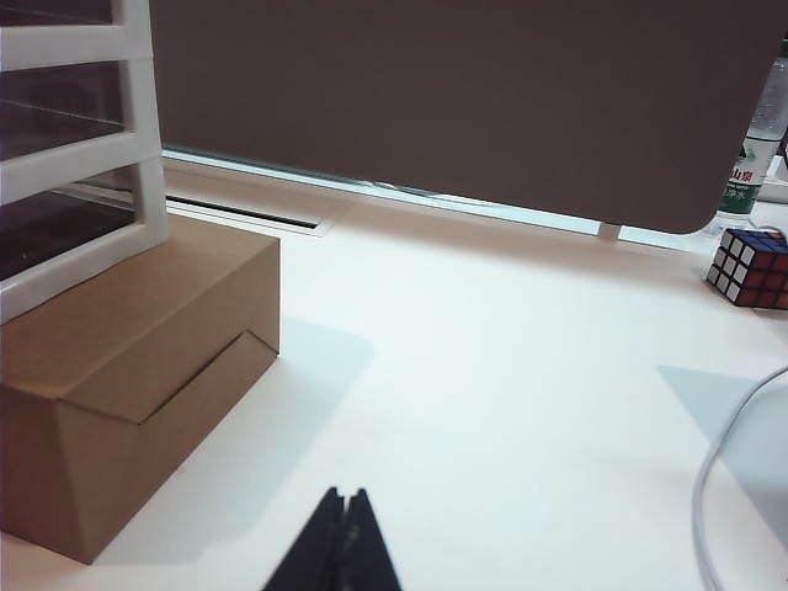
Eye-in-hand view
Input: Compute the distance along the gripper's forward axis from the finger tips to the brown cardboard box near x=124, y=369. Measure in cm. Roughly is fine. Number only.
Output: 12
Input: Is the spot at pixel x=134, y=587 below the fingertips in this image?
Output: yes
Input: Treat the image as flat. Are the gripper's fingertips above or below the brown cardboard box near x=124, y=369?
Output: below
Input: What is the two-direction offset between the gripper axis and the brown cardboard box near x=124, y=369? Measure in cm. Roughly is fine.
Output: left: 11 and down: 7
